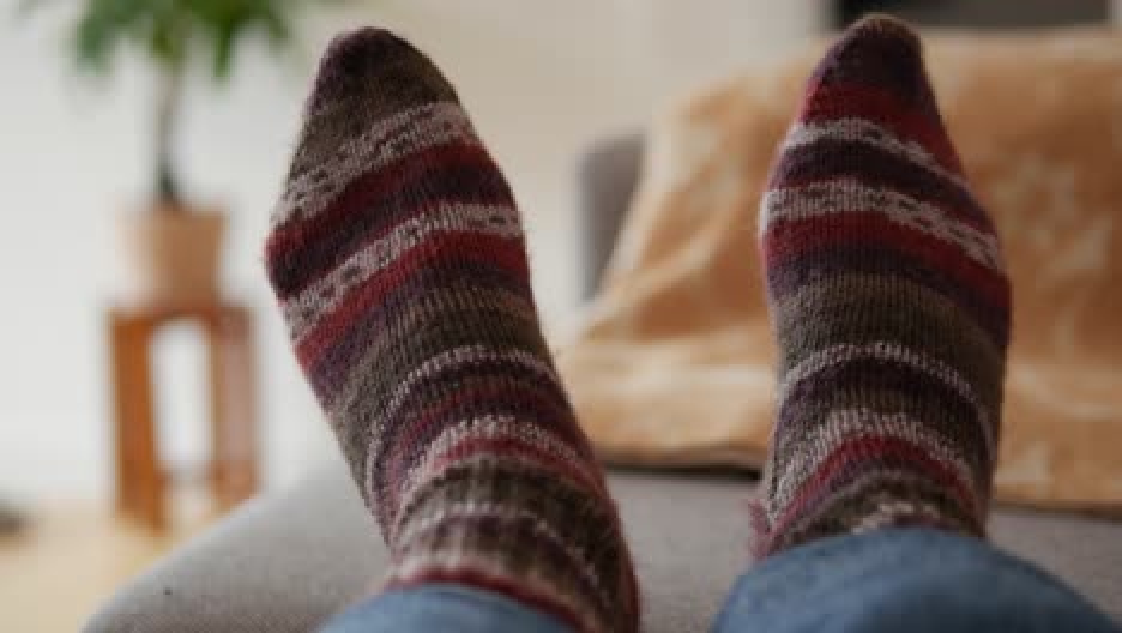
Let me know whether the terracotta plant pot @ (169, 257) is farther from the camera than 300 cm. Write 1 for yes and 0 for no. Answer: 1
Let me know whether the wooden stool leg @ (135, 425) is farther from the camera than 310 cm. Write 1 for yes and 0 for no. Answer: 1
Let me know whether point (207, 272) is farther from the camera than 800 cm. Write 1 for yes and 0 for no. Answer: 0
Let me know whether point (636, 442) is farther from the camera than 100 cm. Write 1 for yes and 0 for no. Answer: 1
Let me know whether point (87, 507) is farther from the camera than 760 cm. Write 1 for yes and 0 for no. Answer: 0
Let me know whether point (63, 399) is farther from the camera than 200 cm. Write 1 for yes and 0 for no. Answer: 1
